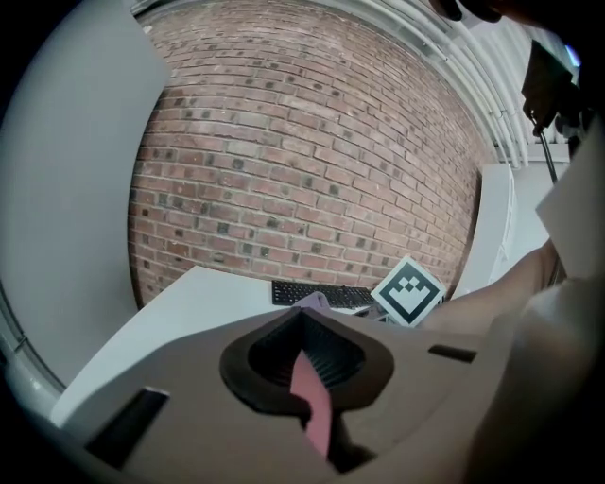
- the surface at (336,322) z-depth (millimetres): 80
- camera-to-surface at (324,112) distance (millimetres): 443
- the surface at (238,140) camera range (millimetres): 420
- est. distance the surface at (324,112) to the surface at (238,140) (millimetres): 347
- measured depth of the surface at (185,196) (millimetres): 427
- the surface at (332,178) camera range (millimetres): 510
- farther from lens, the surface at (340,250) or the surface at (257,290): surface at (340,250)
